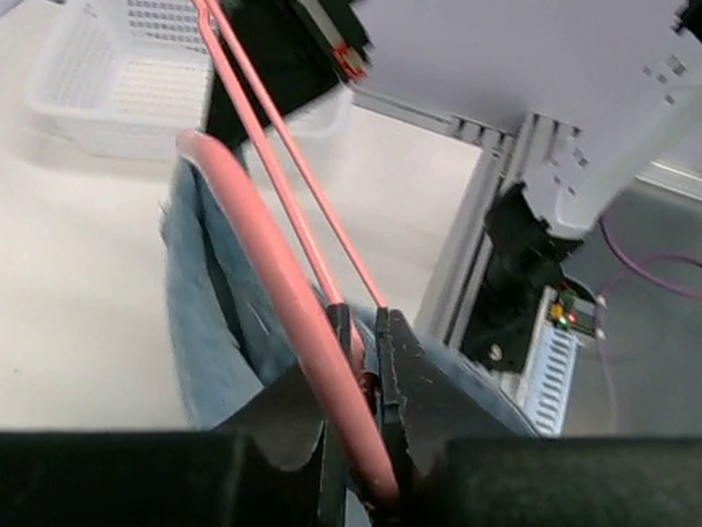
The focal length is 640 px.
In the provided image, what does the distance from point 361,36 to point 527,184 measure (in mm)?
330

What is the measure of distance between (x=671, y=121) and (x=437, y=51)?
1.447 ft

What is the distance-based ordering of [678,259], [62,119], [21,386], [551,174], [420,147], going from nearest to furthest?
[551,174] < [21,386] < [62,119] < [678,259] < [420,147]

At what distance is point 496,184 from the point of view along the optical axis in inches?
31.84

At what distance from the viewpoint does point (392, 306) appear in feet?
2.251

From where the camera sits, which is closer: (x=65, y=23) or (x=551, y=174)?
(x=551, y=174)

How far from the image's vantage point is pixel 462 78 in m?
0.868

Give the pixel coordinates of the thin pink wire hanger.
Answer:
(270, 272)

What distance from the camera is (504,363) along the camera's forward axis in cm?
64.9

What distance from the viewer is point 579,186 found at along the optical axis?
0.537 m

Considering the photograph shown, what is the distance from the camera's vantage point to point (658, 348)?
2.214 feet

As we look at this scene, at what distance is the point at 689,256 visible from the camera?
75.3 cm

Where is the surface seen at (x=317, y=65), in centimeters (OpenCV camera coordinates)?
(-1.6, -9.7, 30.9)

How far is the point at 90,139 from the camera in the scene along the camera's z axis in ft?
2.367

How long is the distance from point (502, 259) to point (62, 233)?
1.550ft

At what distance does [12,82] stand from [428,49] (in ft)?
1.805

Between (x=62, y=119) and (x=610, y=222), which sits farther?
(x=610, y=222)

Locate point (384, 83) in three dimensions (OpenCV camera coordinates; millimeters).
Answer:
(50, -265, 926)
